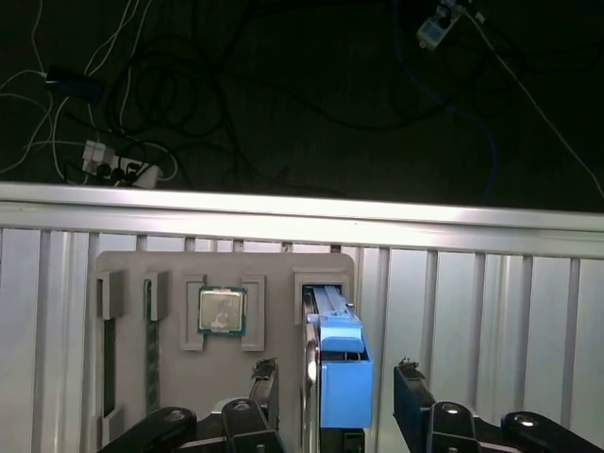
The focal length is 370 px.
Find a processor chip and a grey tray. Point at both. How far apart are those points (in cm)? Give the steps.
Processor chip: pixel (222, 310), depth ≈ 28.1 cm
Grey tray: pixel (175, 265), depth ≈ 29.2 cm
Difference across the image ≈ 5.1 cm
Depth difference = 29.2 − 28.1 = 1.1 cm
Straight-line distance = √(difference across the image² + depth difference²) = √(5.1² + 1.1²) = 5.2 cm
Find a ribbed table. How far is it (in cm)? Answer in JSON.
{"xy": [491, 312], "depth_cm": 30.2}
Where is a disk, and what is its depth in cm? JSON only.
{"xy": [342, 378], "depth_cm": 14.4}
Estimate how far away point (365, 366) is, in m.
0.144
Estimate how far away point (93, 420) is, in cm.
27.4
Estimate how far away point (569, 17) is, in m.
1.117
